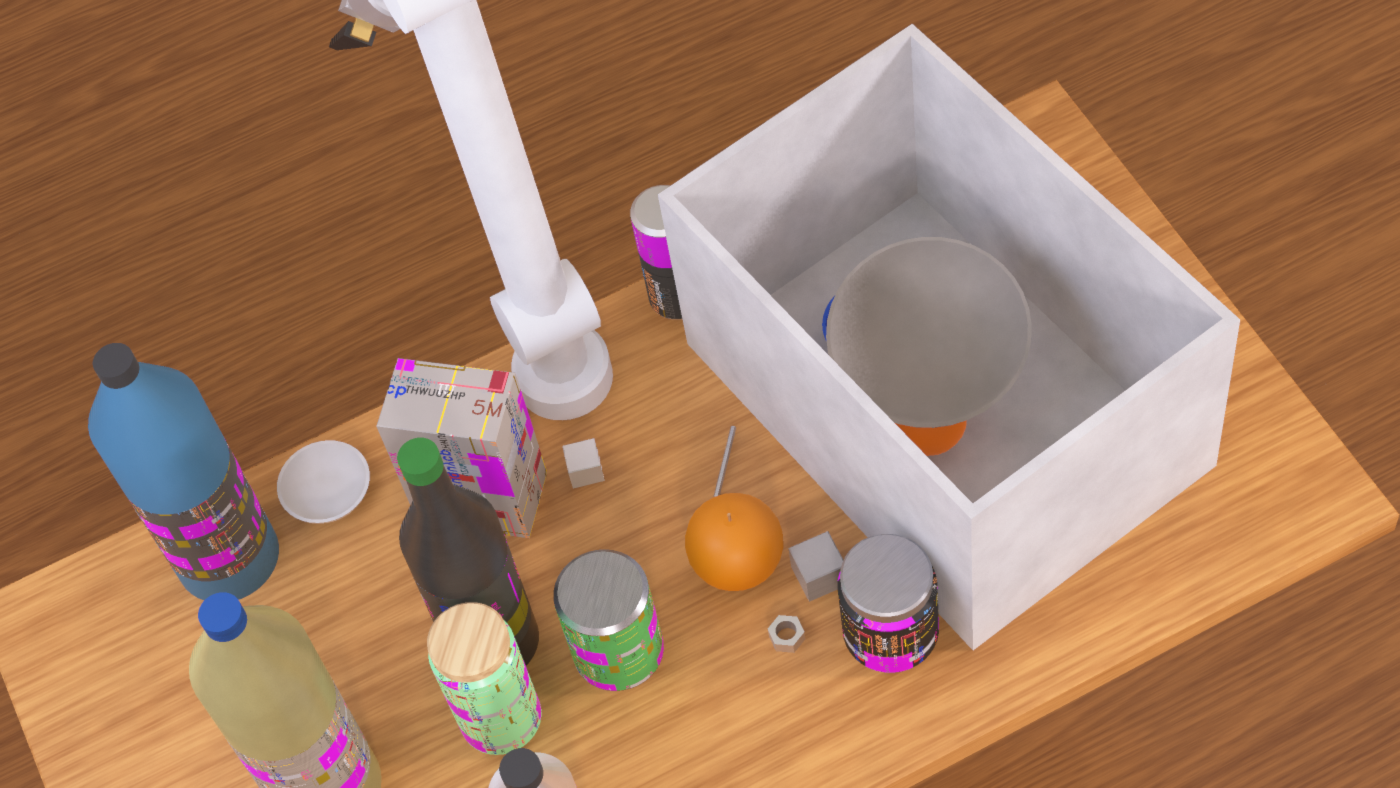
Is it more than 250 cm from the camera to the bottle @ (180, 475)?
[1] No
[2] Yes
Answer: [1]
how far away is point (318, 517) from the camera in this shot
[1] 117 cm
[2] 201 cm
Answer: [2]
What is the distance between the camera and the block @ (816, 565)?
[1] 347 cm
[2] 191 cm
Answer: [2]
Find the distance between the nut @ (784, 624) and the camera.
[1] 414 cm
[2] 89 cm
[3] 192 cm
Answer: [3]
